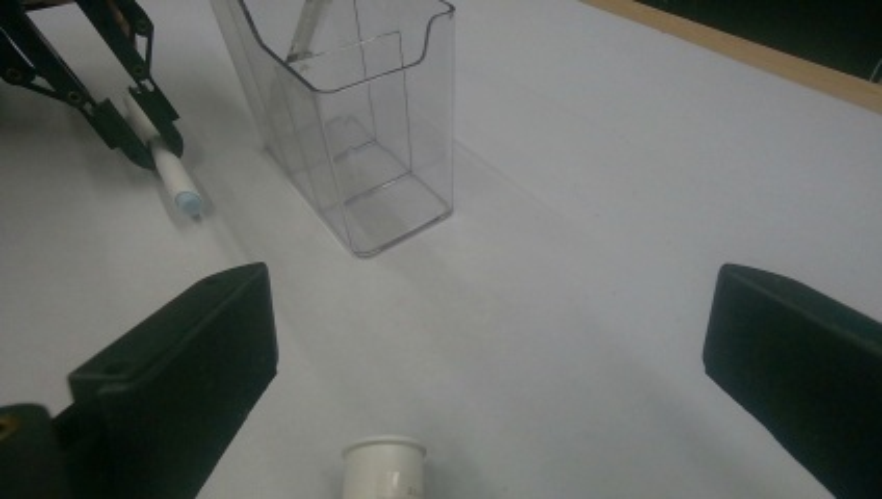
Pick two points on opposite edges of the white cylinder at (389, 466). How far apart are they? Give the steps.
True size ≈ 2.3 cm
Edges: (346, 466), (423, 466)
Size in the image = 423 − 346 = 77 px
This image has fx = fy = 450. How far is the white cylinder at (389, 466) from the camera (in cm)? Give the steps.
Distance = focal length × true size / size in the image = 450 × 2.3 / 77 = 13.4 cm
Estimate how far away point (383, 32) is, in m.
0.212
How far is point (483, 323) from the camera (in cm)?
19.4
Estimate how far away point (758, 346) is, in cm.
7.5
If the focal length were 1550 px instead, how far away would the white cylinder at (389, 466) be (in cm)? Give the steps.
Distance = focal length × true size / size in the image = 1550 × 2.3 / 77 = 46.3 cm
